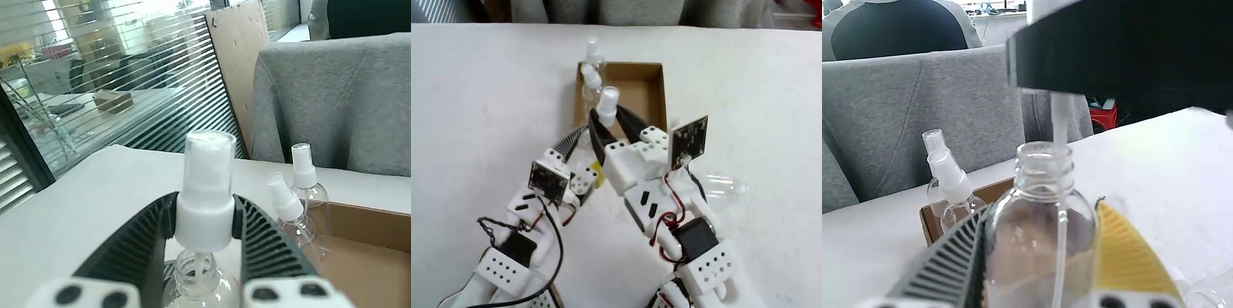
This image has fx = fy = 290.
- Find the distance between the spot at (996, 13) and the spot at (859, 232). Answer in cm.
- 219.5 cm.
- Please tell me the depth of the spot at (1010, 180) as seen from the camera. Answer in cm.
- 36.2 cm.
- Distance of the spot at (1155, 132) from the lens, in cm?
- 56.0 cm.
